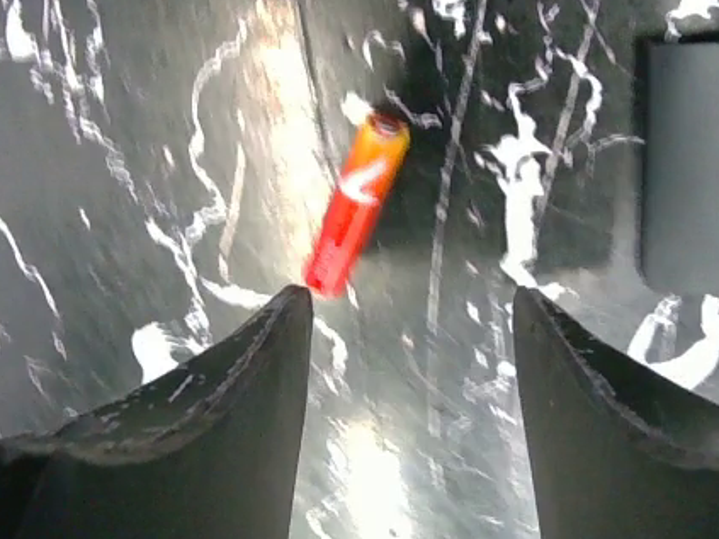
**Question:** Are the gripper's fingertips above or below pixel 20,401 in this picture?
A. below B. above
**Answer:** B

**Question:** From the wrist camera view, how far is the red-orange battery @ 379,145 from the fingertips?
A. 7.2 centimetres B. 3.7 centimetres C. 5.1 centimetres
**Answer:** B

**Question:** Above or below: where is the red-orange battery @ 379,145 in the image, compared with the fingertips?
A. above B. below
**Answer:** A

